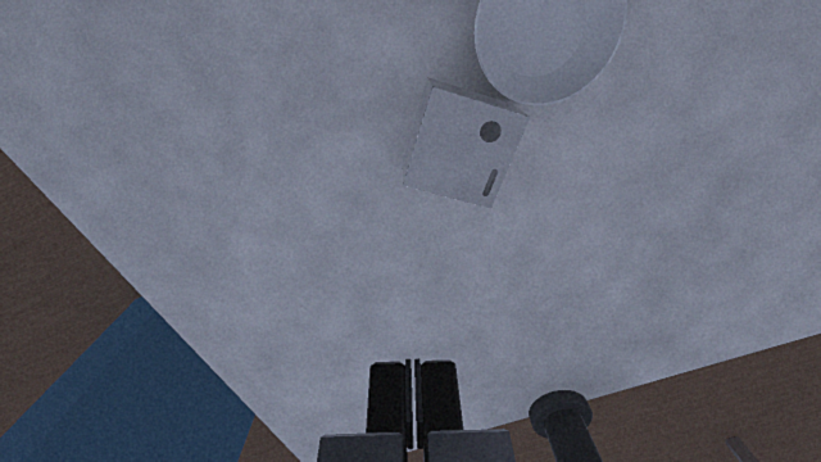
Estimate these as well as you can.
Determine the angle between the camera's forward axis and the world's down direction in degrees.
Roughly 28°.

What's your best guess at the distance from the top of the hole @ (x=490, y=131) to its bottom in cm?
Roughly 2.0 cm.

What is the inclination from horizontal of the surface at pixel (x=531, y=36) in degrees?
Roughly 0°.

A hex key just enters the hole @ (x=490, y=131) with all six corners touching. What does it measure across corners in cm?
Roughly 1.8 cm.

